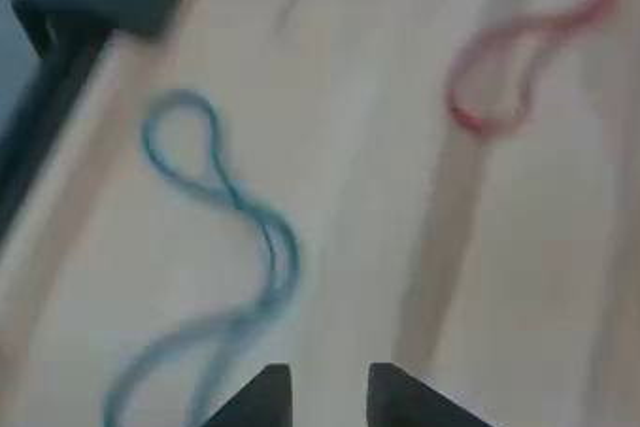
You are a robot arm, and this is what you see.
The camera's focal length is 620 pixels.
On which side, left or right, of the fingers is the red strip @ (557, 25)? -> Right
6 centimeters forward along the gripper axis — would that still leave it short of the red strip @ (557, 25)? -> Yes
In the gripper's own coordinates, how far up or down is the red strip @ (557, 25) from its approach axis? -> Up 6.5 centimeters
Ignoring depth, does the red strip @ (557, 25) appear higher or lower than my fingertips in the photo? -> Higher
